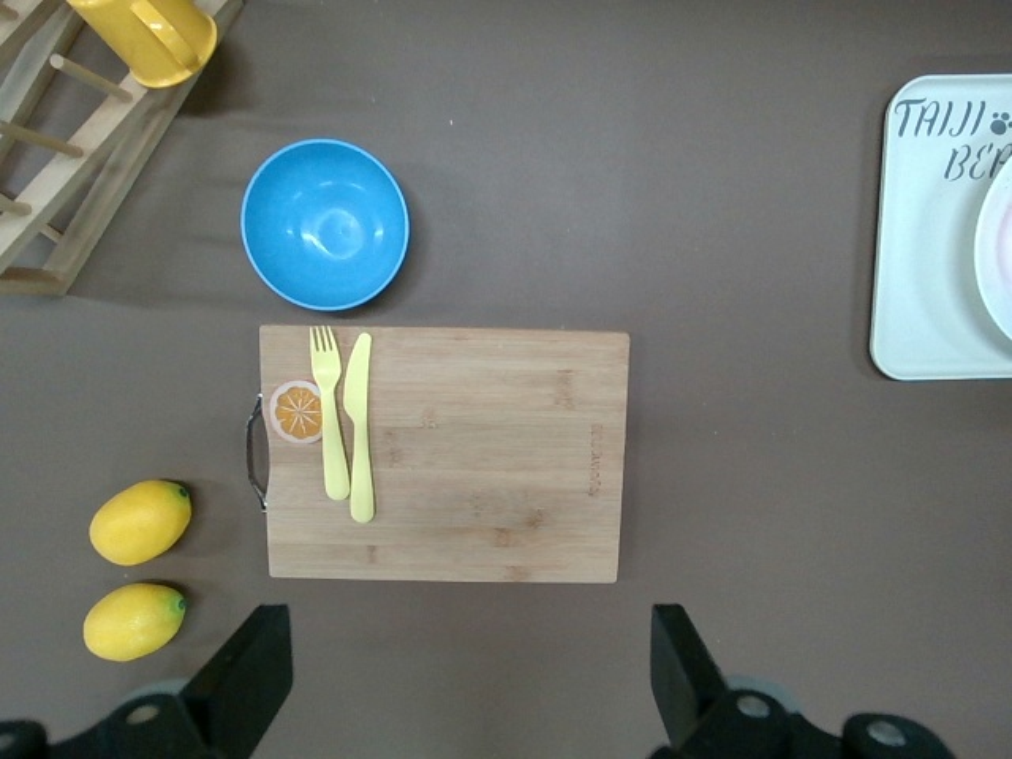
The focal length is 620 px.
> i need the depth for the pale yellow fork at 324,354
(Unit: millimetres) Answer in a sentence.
From the lens, the pale yellow fork at 324,354 is about 543 mm away.
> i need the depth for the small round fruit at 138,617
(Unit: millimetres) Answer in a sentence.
From the lens, the small round fruit at 138,617 is about 537 mm away.
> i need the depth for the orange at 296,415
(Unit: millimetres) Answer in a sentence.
From the lens, the orange at 296,415 is about 551 mm away.
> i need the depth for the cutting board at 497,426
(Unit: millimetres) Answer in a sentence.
From the lens, the cutting board at 497,426 is about 559 mm away.
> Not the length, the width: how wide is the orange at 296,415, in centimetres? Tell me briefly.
Measured across, the orange at 296,415 comes to 4.8 cm.
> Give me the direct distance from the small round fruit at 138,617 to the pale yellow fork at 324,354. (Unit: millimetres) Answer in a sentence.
As the crow flies, the small round fruit at 138,617 to the pale yellow fork at 324,354 is 285 mm.
